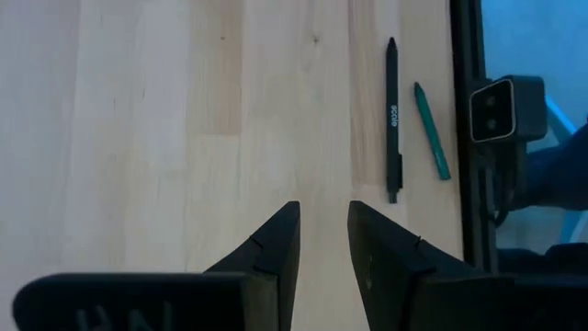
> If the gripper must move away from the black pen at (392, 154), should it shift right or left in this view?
Left.
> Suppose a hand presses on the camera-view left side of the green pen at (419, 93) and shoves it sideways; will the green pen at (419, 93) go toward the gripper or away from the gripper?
Away from the gripper.
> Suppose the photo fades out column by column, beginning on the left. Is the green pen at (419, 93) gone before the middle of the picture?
No.
